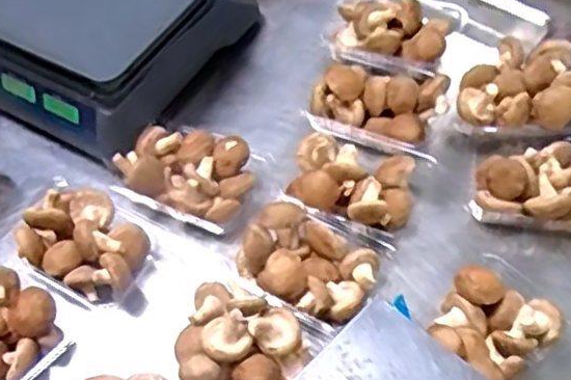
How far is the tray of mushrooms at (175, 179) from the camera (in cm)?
82.1
